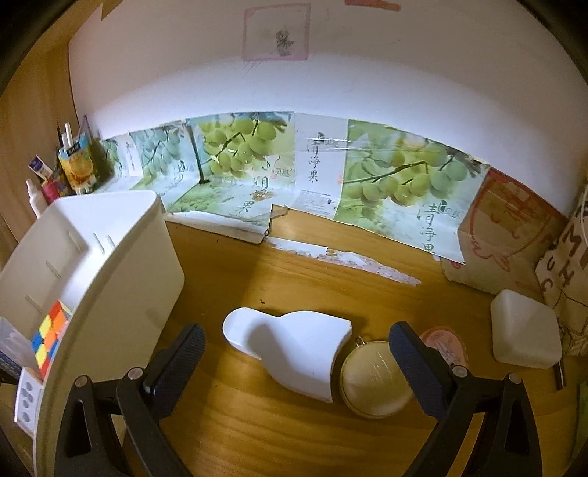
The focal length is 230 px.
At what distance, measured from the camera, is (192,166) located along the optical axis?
12.08 inches

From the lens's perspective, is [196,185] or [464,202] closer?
[464,202]

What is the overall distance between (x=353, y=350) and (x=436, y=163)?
0.663ft

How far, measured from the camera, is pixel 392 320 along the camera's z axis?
17.1cm

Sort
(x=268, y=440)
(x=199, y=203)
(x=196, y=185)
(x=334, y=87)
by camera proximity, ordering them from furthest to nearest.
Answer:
(x=196, y=185)
(x=199, y=203)
(x=334, y=87)
(x=268, y=440)

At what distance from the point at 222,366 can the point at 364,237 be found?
7.26 inches

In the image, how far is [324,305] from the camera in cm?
18.2

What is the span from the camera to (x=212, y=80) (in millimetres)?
200

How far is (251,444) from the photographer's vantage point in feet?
0.36

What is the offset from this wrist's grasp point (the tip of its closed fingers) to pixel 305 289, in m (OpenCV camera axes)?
(0.005, -0.010, 0.064)

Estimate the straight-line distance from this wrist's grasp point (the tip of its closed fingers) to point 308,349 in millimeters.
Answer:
22

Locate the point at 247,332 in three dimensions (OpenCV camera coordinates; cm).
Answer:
(-3.4, 4.9, 14.5)

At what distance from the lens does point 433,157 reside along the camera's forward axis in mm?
188

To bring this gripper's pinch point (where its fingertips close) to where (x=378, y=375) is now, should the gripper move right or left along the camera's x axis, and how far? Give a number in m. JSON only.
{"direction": "right", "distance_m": 0.052}

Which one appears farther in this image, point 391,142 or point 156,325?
point 391,142

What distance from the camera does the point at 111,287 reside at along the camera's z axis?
3.85 inches

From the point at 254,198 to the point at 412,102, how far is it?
21.9 cm

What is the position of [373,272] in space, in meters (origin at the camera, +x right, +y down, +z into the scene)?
(0.071, 0.012, 0.205)

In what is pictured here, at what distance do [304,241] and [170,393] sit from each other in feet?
0.61

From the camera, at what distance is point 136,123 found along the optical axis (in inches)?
10.46

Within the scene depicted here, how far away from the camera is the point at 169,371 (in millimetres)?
71

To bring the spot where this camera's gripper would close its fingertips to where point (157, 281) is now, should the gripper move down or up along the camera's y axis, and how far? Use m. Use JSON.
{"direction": "up", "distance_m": 0.020}

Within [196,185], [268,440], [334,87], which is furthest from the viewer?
[196,185]

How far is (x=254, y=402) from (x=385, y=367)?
91mm

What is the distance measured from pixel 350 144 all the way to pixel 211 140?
18.6 cm

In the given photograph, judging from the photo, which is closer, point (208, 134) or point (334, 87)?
point (334, 87)

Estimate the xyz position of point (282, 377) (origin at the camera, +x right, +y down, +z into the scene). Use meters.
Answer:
(-0.010, 0.072, 0.126)
